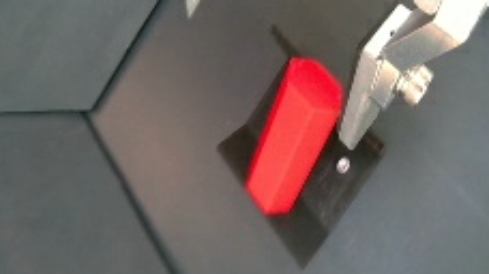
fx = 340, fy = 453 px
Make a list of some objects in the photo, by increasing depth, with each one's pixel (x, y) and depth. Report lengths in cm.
- red hexagonal block: [307, 105], 24.1 cm
- black plastic plate: [327, 193], 32.0 cm

